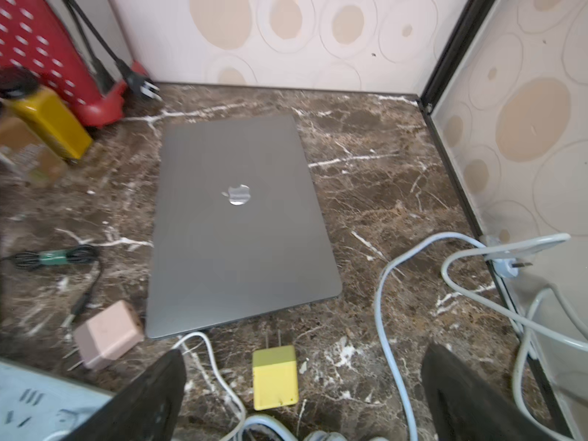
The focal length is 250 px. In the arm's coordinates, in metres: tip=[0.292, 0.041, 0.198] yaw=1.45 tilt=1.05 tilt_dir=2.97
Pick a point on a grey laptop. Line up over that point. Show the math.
Grey laptop: at (237, 229)
Spot straight below the gripper: (292, 380)
Offset right in the picture ≈ -0.075 m
Offset up in the picture ≈ 0.153 m
Picture right, in the arm's axes = (cos(yaw), sin(yaw)) = (cos(1.45), sin(1.45)) = (0.121, 0.993)
Picture up, in the arm's axes = (-sin(yaw), cos(yaw)) = (-0.993, 0.121)
Move = offset right * picture right + offset up * picture up = -0.075 * (0.121, 0.993) + 0.153 * (-0.993, 0.121) = (-0.161, -0.056) m
New position = tip + move = (0.292, 0.041) + (-0.161, -0.056) = (0.131, -0.015) m
Length of the move = sqrt((-0.161)^2 + (-0.056)^2) = 0.170 m
Already lined up (within 0.02 m)? 0.170 >= 0.02, so no
